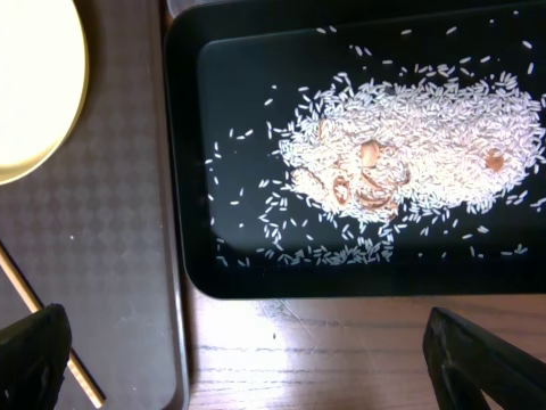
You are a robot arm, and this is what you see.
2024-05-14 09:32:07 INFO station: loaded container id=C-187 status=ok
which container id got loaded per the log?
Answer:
C-187
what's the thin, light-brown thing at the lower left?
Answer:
It's a thin wooden stick, probably a chopstick.
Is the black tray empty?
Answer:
No, it has grains in it.
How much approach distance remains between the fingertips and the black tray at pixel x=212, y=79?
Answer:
20.7 cm ahead.
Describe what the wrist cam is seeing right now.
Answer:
A black tray with a pile of white rice-like grains and a few brownish pieces sits on a wood-grain surface. To its left is a dark gray checked tray or mat with a pale round dish and a thin wooden stick on it. Two black gripper fingers show at the bottom corners.
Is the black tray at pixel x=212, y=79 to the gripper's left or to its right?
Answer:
I'd say left.
